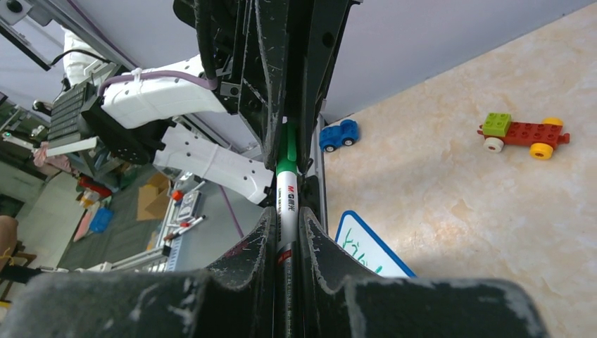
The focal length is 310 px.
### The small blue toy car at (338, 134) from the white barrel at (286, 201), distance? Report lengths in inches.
approx. 22.9 inches

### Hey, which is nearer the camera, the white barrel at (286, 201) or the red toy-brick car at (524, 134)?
the white barrel

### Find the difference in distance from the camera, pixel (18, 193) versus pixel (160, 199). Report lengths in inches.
approx. 71.7 inches

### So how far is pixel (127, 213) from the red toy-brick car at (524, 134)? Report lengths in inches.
approx. 130.6 inches

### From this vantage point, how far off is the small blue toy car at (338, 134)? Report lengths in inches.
approx. 27.6 inches

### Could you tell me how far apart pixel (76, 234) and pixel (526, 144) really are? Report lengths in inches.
approx. 177.8 inches

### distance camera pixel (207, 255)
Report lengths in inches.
approx. 30.6 inches

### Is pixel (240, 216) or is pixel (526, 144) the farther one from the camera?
pixel (240, 216)

